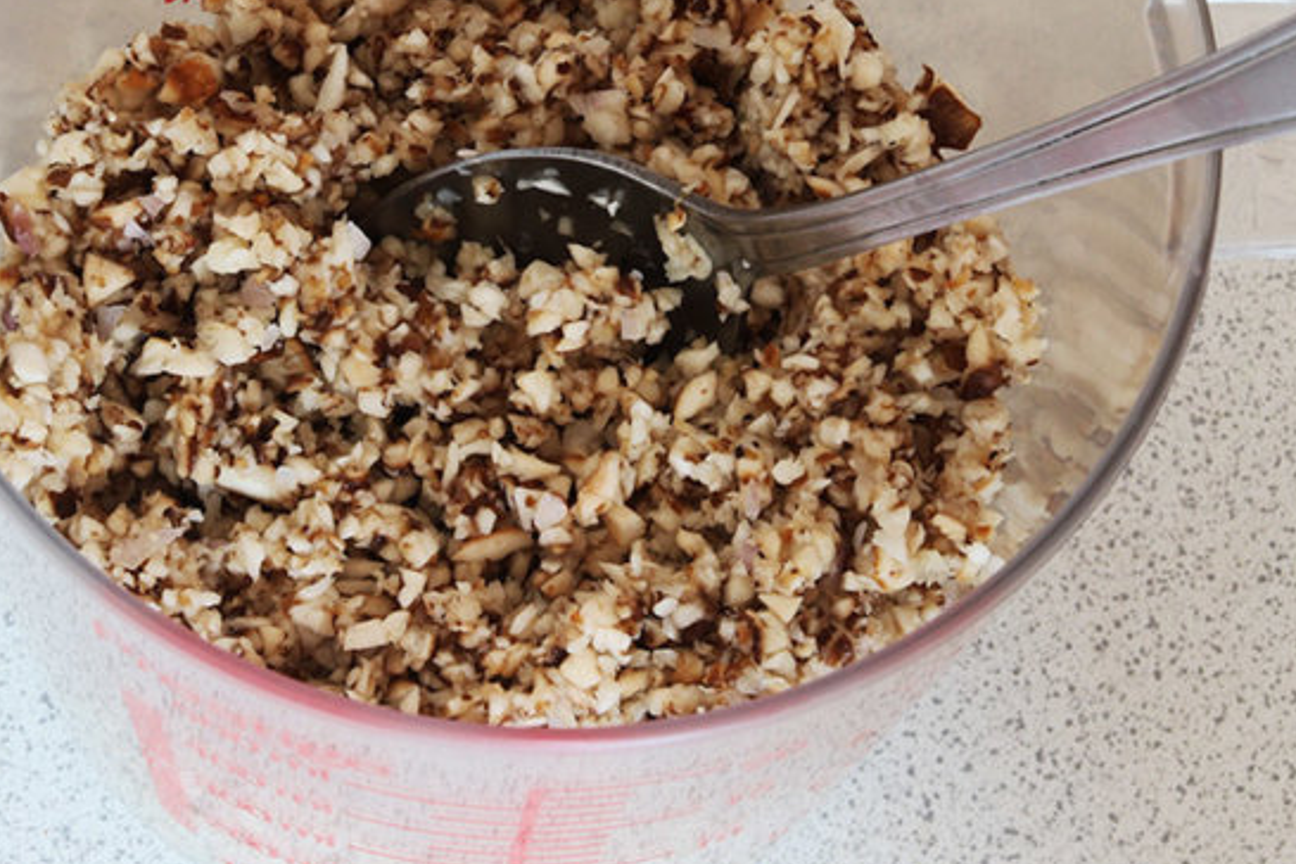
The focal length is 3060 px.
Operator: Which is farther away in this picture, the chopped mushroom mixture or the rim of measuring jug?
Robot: the chopped mushroom mixture
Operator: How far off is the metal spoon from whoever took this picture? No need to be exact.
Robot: 0.31 metres
